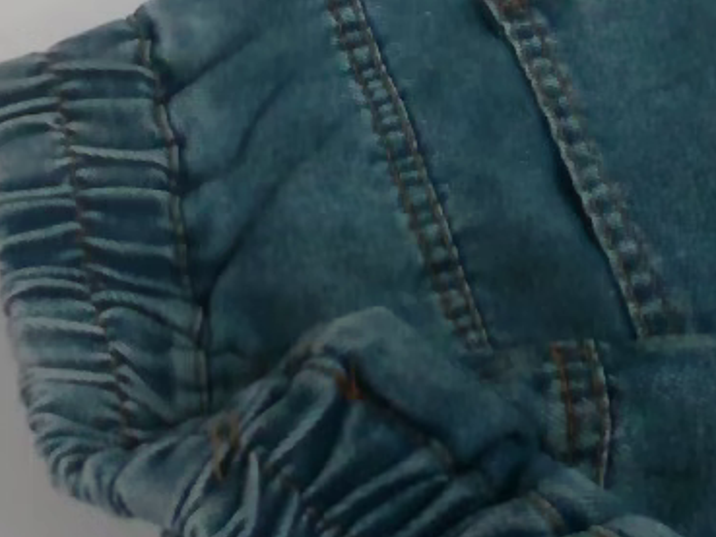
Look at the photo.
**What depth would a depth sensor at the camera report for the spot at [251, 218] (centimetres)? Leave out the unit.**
29.8

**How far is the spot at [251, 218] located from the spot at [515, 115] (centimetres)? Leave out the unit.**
7.5

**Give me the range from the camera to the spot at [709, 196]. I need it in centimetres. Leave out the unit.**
30.0

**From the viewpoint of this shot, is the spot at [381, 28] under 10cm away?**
no

